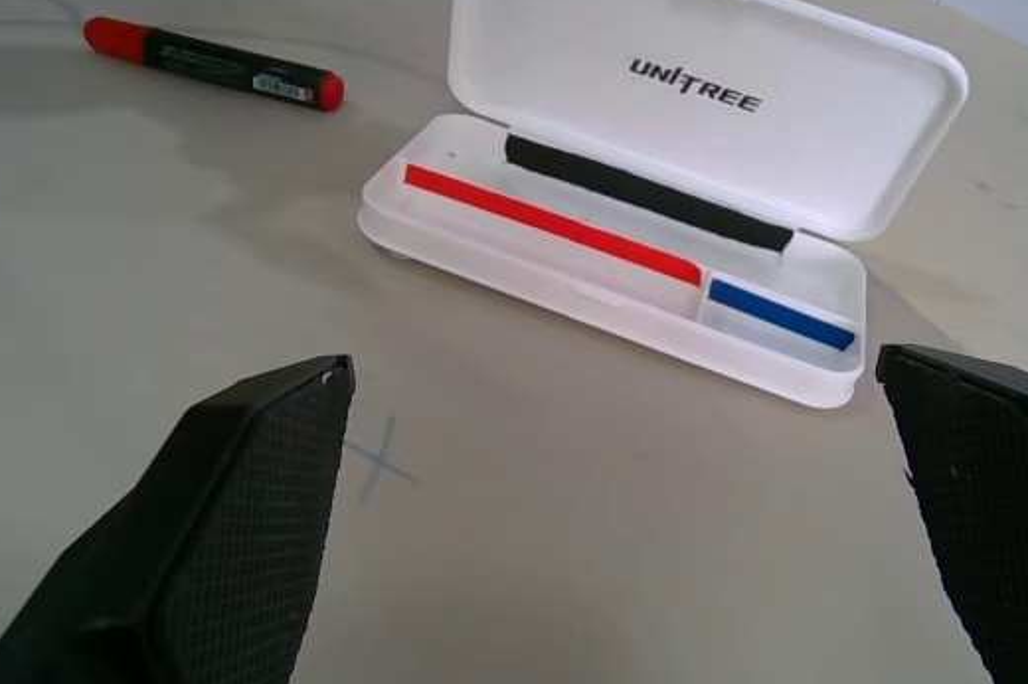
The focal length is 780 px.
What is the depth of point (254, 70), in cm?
36.0
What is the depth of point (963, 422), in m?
0.083
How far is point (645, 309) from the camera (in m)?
0.284
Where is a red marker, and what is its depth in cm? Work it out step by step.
Location: (176, 54)
Opposite edges: (86, 31), (343, 95)
Size in pixels = √((343 − 86)² + (95 − 31)²) = 265 px
Physical size ≈ 12.4 cm
Distance from the camera = focal length × physical size / size in pixels = 780 × 12.4 / 265 = 36.5 cm
